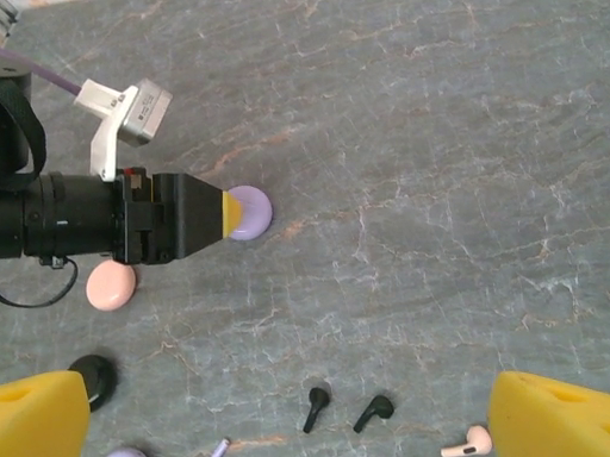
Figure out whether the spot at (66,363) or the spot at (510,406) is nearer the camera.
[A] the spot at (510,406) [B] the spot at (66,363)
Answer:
[A]
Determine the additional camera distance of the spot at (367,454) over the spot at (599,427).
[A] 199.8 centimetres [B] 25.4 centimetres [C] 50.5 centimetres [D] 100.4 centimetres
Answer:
[B]
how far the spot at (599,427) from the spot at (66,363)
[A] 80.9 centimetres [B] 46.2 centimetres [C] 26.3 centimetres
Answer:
[B]
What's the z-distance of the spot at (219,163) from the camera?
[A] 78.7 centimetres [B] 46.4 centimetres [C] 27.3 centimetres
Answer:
[B]
